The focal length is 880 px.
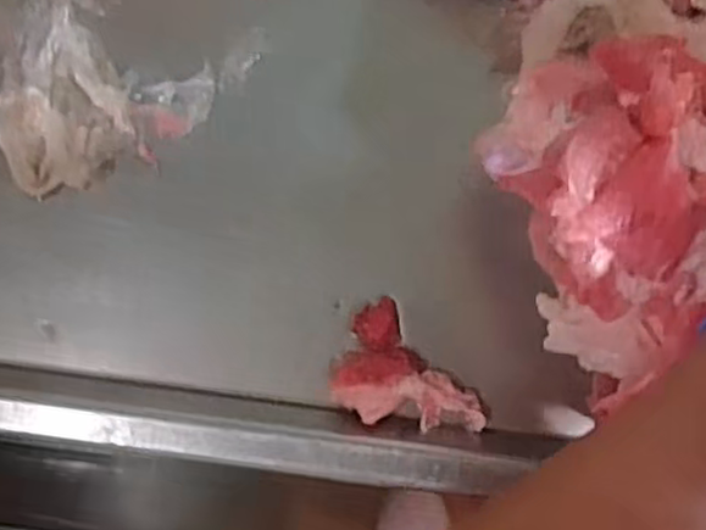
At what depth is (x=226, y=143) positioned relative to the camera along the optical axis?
0.555 m

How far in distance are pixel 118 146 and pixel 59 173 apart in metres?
0.039

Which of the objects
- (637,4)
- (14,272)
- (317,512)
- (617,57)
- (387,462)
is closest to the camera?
(617,57)

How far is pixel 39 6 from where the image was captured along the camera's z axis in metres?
0.561

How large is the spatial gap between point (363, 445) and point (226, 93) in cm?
23.2

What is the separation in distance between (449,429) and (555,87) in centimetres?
21.6

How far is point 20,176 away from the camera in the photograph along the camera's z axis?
1.788ft

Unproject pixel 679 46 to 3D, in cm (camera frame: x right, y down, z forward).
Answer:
(14.4, -9.6, 38.7)

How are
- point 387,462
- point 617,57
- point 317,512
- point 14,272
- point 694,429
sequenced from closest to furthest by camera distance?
1. point 694,429
2. point 617,57
3. point 387,462
4. point 14,272
5. point 317,512

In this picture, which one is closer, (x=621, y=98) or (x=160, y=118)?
(x=621, y=98)

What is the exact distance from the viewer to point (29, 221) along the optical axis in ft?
1.847

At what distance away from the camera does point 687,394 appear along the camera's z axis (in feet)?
1.015

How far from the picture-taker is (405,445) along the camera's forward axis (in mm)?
515

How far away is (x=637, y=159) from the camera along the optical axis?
37.5 cm

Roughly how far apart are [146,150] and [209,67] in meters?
0.064

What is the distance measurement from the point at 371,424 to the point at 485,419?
0.069 metres

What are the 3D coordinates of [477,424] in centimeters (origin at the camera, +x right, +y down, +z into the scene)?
(7.5, 9.6, 52.0)

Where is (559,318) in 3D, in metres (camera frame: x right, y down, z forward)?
(0.102, 0.027, 0.427)

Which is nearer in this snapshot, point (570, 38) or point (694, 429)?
point (694, 429)

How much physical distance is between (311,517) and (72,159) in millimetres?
569

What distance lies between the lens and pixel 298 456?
0.512 m

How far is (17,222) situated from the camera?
0.560 m

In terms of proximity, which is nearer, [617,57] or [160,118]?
[617,57]
